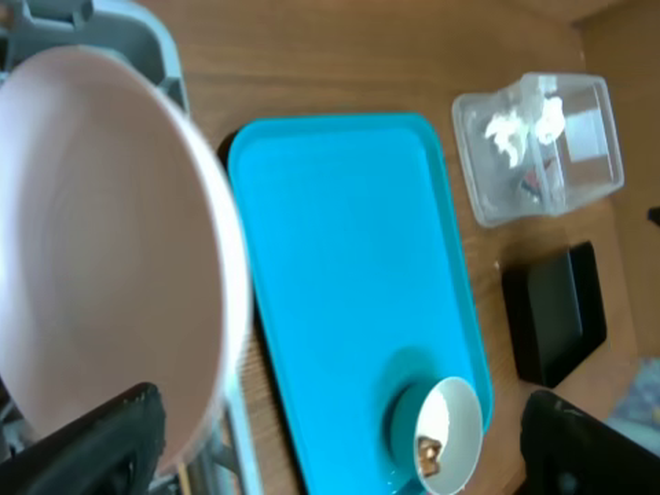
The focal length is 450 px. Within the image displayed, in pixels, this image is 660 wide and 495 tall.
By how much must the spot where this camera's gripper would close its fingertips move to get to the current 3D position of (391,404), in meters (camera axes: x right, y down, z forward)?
(0.064, 0.136, 0.384)

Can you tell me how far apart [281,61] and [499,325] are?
46.4 centimetres

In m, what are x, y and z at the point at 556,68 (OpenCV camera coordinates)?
(0.453, -0.360, 0.875)

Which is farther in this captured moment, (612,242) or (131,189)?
(612,242)

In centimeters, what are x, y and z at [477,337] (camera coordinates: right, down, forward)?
(19.2, 11.7, 57.2)

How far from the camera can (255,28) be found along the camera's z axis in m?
0.422

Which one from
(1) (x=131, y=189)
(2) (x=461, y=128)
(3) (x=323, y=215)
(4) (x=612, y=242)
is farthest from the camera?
(4) (x=612, y=242)

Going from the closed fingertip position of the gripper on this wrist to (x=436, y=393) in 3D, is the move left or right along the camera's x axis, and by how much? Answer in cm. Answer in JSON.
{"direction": "right", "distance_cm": 12.0}

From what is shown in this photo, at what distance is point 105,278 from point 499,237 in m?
0.582

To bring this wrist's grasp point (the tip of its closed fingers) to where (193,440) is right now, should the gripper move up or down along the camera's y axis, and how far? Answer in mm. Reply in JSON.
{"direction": "down", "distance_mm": 39}

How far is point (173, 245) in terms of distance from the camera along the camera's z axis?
7.06 inches

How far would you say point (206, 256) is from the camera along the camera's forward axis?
163 millimetres

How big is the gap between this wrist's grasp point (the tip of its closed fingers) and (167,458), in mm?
117

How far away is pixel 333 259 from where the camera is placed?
1.472 ft

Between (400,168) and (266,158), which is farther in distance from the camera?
(400,168)

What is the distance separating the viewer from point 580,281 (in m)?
0.810

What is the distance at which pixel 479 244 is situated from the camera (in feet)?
2.058

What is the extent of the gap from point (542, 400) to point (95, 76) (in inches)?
7.56

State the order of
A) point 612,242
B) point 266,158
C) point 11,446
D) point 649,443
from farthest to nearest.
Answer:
1. point 649,443
2. point 612,242
3. point 266,158
4. point 11,446

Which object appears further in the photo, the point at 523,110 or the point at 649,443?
the point at 649,443

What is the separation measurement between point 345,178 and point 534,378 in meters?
0.423

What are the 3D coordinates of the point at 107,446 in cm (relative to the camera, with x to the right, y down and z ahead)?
(-3.7, 3.3, 7.5)

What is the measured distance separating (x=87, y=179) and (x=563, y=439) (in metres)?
0.211

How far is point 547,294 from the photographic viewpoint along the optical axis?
0.740m

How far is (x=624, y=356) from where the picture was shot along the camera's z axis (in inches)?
38.00

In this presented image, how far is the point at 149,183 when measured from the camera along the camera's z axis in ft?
0.603

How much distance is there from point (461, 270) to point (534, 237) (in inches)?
9.78
